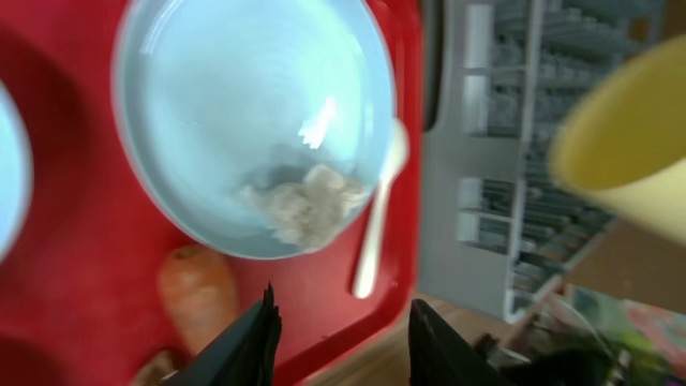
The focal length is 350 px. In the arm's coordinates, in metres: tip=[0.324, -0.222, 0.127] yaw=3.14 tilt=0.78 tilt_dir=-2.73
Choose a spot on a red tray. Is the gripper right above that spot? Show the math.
Red tray: pixel (84, 323)
Where the gripper would land: (191, 228)
Error right in the picture ~ -0.049 m
Error up in the picture ~ -0.045 m
Picture right, in the arm's axes = (cos(yaw), sin(yaw)) = (cos(3.14), sin(3.14)) = (-1.000, 0.002)
Picture up, in the arm's axes = (-sin(yaw), cos(yaw)) = (-0.002, -1.000)
Move = error right * picture right + error up * picture up = -0.049 * (-1.000, 0.002) + (-0.045) * (-0.002, -1.000) = (0.049, 0.045) m
Target = tip + move = (0.324, -0.222) + (0.049, 0.045) = (0.373, -0.177) m
Distance to move = sqrt(0.049**2 + 0.045**2) = 0.067 m
Lined up (within 0.02 m)? 0.067 >= 0.02, so no
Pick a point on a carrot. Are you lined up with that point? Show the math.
Carrot: pixel (196, 283)
Where the gripper would land: (191, 228)
Error right in the picture ~ -0.004 m
Error up in the picture ~ -0.024 m
Picture right, in the arm's axes = (cos(yaw), sin(yaw)) = (cos(3.14), sin(3.14)) = (-1.000, 0.002)
Picture up, in the arm's axes = (-sin(yaw), cos(yaw)) = (-0.002, -1.000)
Move = error right * picture right + error up * picture up = -0.004 * (-1.000, 0.002) + (-0.024) * (-0.002, -1.000) = (0.004, 0.024) m
Target = tip + move = (0.324, -0.222) + (0.004, 0.024) = (0.328, -0.198) m
Distance to move = sqrt(0.004**2 + 0.024**2) = 0.024 m
Lined up (within 0.02 m)? 0.024 >= 0.02, so no
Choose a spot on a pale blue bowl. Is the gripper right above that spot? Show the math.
Pale blue bowl: pixel (253, 79)
Where the gripper would land: (191, 228)
Error right in the picture ~ 0.046 m
Error up in the picture ~ 0.082 m
Picture right, in the arm's axes = (cos(yaw), sin(yaw)) = (cos(3.14), sin(3.14)) = (-1.000, 0.002)
Picture up, in the arm's axes = (-sin(yaw), cos(yaw)) = (-0.002, -1.000)
Move = error right * picture right + error up * picture up = 0.046 * (-1.000, 0.002) + 0.082 * (-0.002, -1.000) = (-0.046, -0.082) m
Target = tip + move = (0.324, -0.222) + (-0.046, -0.082) = (0.278, -0.304) m
Distance to move = sqrt((-0.046)**2 + (-0.082)**2) = 0.094 m
Lined up (within 0.02 m)? 0.094 >= 0.02, so no
